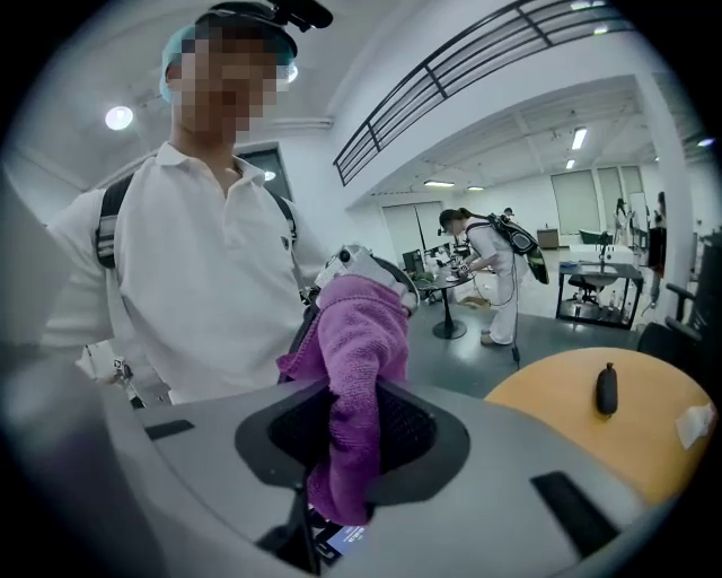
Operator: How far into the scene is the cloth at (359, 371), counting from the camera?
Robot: roughly 0.090 meters
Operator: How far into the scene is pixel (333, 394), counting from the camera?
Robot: roughly 0.087 meters
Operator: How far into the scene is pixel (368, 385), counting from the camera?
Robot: roughly 0.087 meters
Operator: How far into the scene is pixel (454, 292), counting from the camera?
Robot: roughly 2.846 meters
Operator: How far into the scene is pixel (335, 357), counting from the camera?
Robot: roughly 0.096 meters
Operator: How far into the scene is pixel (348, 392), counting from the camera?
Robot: roughly 0.083 meters
